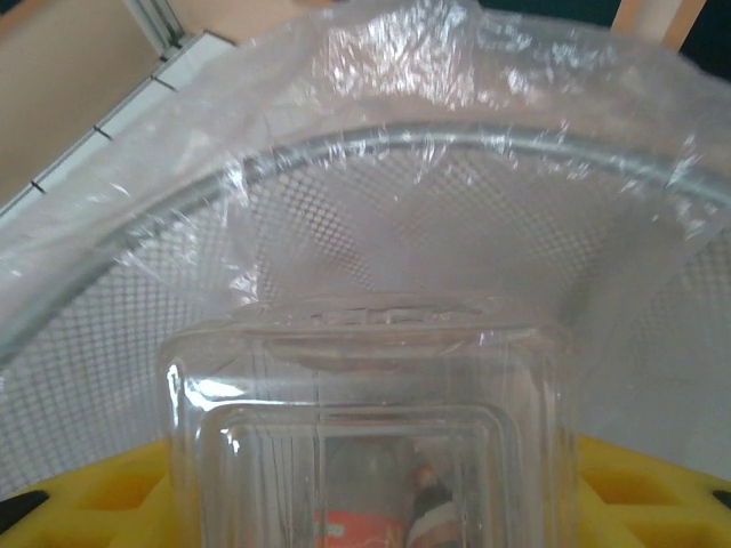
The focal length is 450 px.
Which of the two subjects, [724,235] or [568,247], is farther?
[568,247]

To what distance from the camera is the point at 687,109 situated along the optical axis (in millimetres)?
105

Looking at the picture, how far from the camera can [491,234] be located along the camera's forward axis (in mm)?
142

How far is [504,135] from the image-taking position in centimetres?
11.8

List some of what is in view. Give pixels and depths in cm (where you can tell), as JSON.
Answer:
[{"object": "bag", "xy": [377, 69], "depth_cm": 12.2}, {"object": "bottle", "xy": [363, 485]}]

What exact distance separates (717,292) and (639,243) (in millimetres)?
21

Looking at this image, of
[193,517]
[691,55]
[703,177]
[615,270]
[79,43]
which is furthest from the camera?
[79,43]

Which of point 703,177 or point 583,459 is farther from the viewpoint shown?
point 703,177

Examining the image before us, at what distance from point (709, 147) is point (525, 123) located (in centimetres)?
4.1

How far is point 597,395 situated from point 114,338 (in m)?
0.161

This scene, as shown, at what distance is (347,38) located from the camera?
0.122 m

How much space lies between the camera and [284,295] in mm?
156

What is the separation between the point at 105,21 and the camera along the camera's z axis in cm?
59.5

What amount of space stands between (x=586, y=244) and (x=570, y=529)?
0.090 metres

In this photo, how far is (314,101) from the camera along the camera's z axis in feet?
0.402

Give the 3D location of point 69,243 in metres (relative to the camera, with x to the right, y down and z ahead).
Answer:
(-0.078, -0.009, 0.118)

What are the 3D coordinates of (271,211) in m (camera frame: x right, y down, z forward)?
(-0.028, -0.020, 0.133)

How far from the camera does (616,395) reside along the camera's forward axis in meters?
0.156
